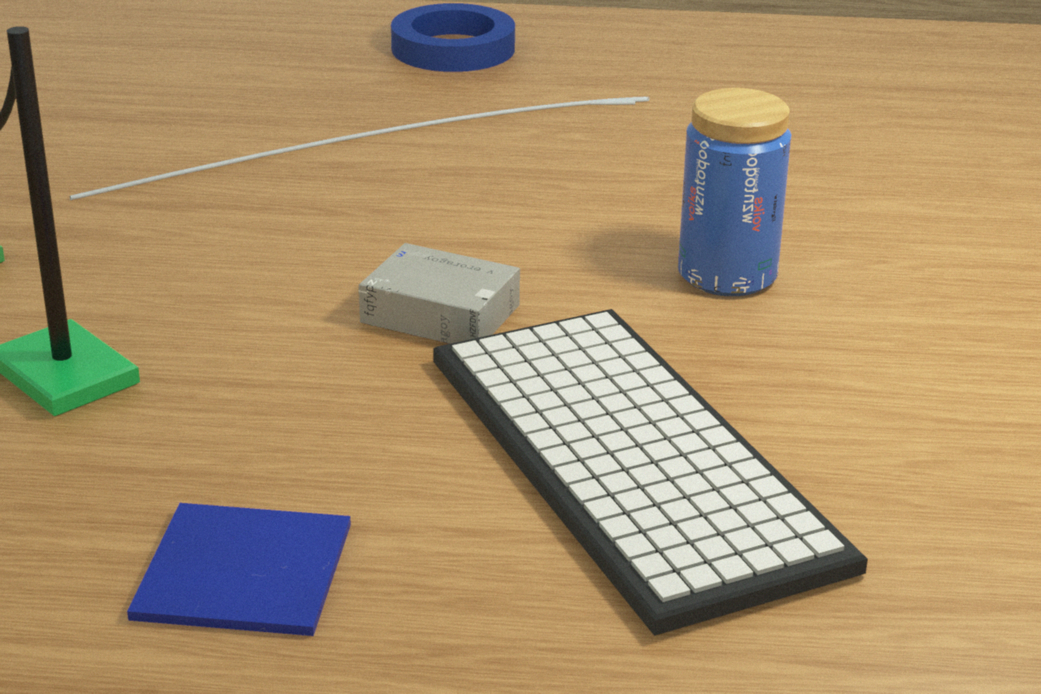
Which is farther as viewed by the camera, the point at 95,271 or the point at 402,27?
the point at 402,27

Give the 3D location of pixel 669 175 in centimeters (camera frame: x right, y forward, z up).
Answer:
(11.8, 141.5, 13.5)

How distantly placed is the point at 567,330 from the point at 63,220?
41.5 centimetres

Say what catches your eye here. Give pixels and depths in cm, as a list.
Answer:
- keyboard (646,471): 102.6 cm
- jar (733,191): 119.7 cm

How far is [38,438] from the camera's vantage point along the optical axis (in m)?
1.080

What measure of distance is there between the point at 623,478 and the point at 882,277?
34.3 centimetres

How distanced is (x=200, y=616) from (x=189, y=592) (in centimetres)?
2.1

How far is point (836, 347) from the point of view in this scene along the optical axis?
1.185 meters

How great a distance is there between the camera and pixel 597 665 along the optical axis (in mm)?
906

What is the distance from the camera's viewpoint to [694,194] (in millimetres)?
1216

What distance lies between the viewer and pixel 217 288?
4.084ft

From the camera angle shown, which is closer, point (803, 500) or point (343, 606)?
point (343, 606)

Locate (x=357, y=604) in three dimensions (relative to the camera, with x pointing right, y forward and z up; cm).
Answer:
(-8.6, 94.6, -13.6)

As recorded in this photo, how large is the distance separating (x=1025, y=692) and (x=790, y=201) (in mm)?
564

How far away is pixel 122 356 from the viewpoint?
1135 millimetres

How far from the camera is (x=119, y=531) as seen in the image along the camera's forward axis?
100.0 cm

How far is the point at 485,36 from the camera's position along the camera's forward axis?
63.39 inches

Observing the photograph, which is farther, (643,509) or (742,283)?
(742,283)
